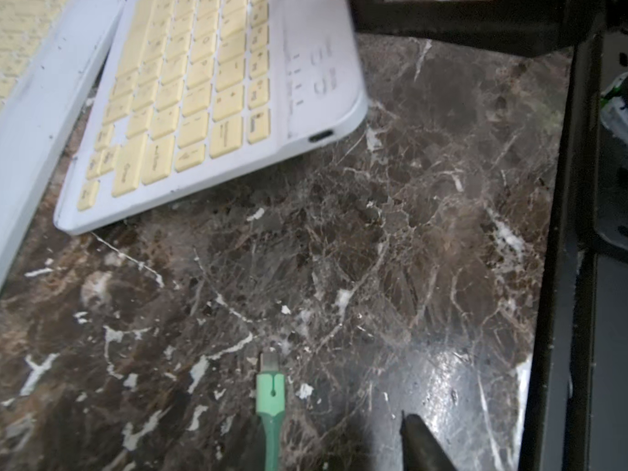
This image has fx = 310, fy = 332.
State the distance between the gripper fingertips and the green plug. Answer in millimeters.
37 millimeters

